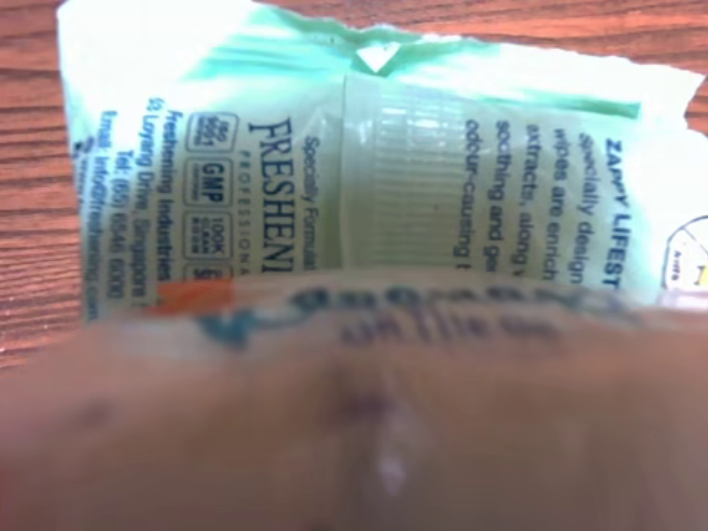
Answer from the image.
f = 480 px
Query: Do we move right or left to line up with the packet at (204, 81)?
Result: left
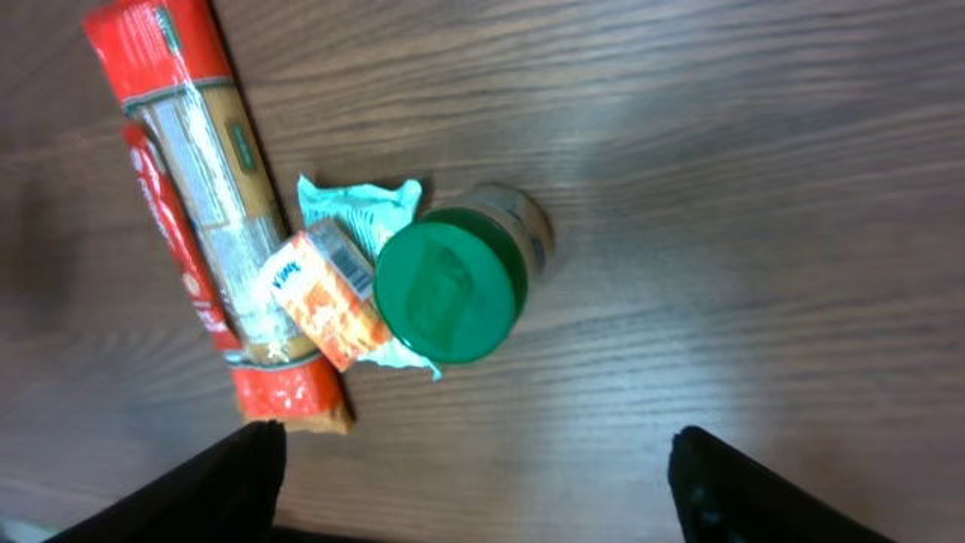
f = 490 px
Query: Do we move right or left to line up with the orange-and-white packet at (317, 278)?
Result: left
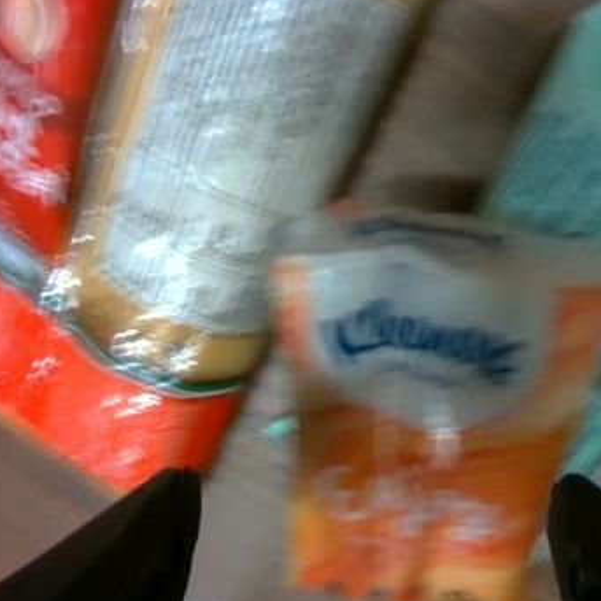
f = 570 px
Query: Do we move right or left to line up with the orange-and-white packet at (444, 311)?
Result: right
